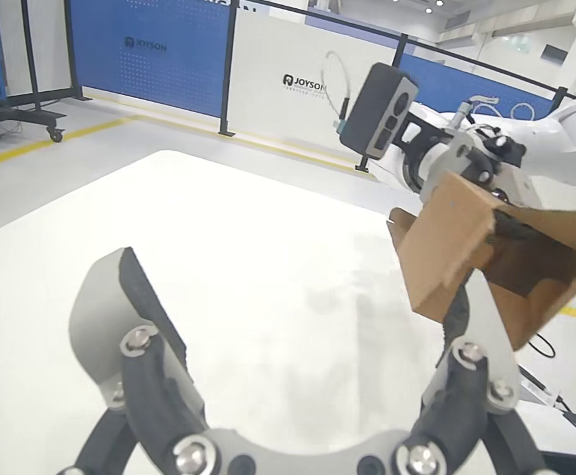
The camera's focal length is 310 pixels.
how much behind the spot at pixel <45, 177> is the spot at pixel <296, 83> around 1.08 m
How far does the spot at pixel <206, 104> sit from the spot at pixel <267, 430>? around 3.23 m
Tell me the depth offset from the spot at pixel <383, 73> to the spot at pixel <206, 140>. around 2.67 m
